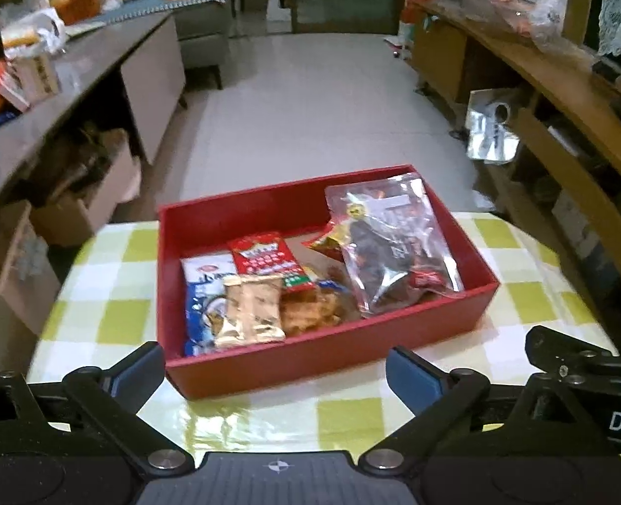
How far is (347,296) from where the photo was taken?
33.5cm

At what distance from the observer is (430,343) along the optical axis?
0.328 m

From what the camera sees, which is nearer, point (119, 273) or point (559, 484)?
point (559, 484)

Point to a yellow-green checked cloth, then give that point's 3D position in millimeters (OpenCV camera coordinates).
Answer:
[101,297], at (-232, 49, 364)

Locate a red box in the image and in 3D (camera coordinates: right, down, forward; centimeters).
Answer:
(329,356), at (1.5, 8.3, 28.7)

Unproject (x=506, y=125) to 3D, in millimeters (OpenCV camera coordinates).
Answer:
(499, -321, 802)

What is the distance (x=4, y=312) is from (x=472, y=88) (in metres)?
1.237

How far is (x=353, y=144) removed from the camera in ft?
3.562

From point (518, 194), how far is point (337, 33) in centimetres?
186.8

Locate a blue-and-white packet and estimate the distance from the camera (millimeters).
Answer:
[200, 292], 330 millimeters

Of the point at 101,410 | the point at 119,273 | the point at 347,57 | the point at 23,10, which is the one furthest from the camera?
the point at 347,57

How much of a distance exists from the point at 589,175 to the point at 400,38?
5.736ft

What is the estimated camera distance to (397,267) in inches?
11.40

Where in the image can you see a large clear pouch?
[393,247]

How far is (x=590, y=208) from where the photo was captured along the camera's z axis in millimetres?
470

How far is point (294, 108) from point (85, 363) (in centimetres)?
115.4

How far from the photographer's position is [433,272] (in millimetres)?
287

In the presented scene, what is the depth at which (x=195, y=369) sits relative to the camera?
252mm

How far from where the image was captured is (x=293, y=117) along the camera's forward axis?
1207 mm

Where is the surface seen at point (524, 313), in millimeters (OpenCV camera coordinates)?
(234, 63, 349)

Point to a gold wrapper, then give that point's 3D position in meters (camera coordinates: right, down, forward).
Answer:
[254,316], at (-0.041, 0.048, 0.271)

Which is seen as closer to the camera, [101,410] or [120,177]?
[101,410]

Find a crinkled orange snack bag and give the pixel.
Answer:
[311,309]
